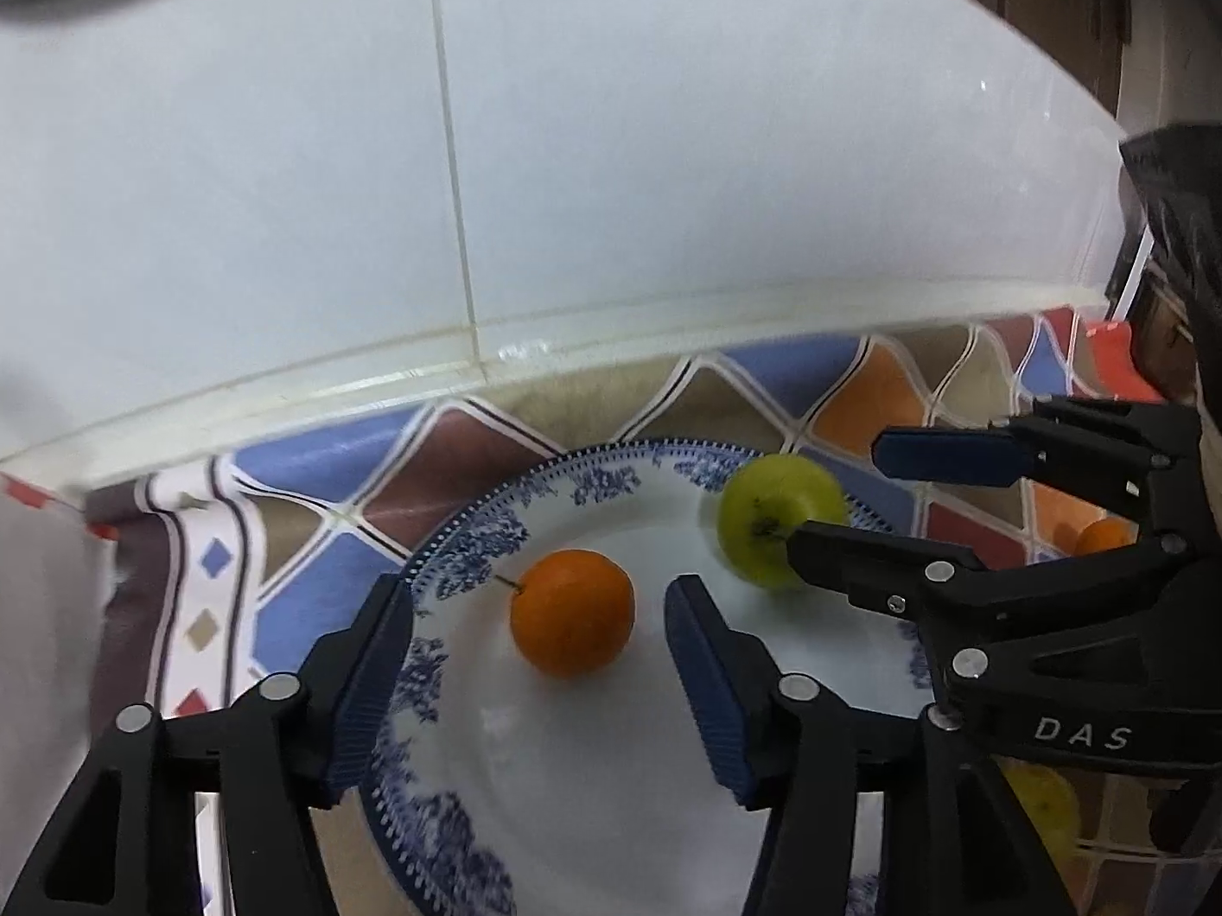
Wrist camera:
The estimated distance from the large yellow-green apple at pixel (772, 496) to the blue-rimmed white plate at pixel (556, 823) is 124 mm.
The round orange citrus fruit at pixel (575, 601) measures 37 mm across.
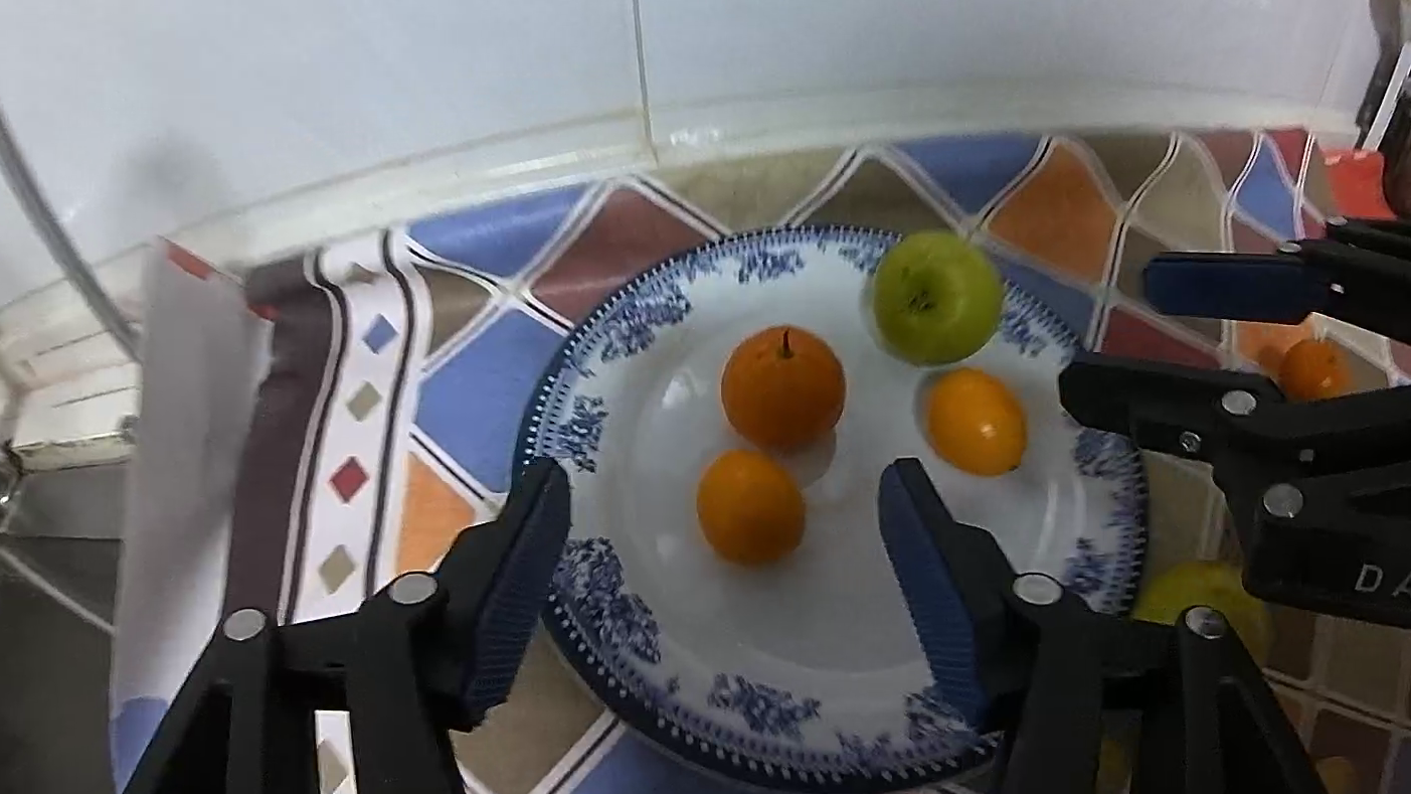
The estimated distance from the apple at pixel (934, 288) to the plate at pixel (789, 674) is 134 mm.
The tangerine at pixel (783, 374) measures 40 mm across.
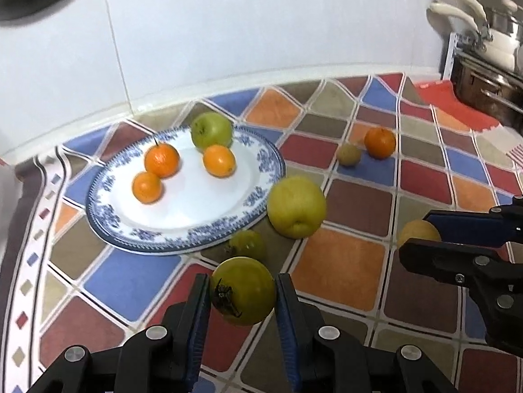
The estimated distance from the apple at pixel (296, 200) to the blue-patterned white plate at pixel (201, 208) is 98 mm.
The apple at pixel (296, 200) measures 47 mm across.
